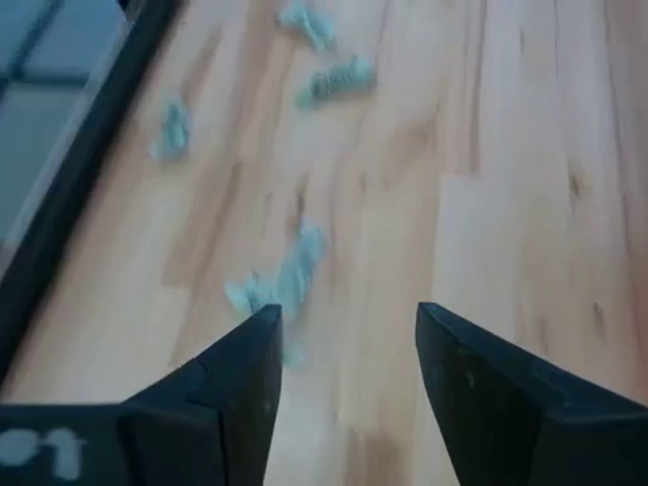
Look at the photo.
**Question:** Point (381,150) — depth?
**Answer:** The range from the camera to point (381,150) is 27.5 cm.

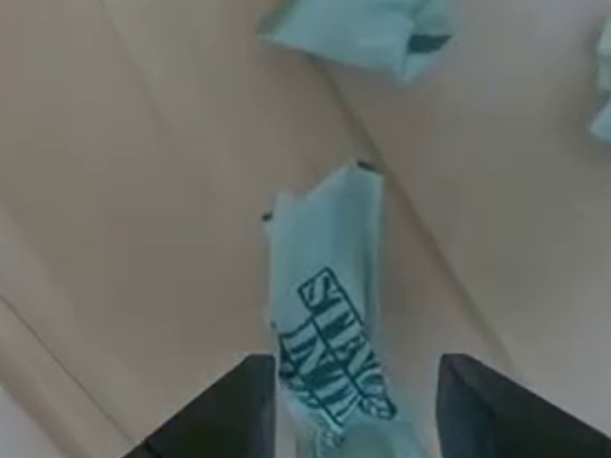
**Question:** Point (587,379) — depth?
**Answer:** The range from the camera to point (587,379) is 12.4 cm.

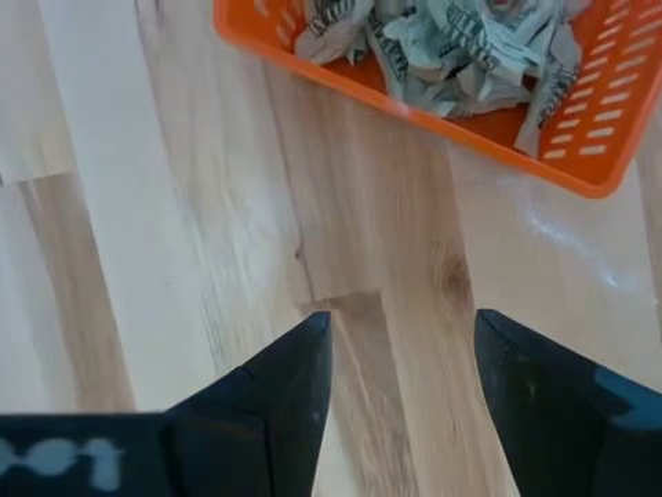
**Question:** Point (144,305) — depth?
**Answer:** The range from the camera to point (144,305) is 22.6 cm.

